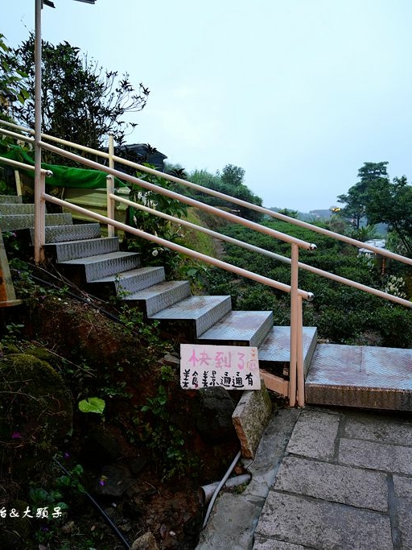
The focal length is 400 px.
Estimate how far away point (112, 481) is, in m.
2.104
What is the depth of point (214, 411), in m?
2.236
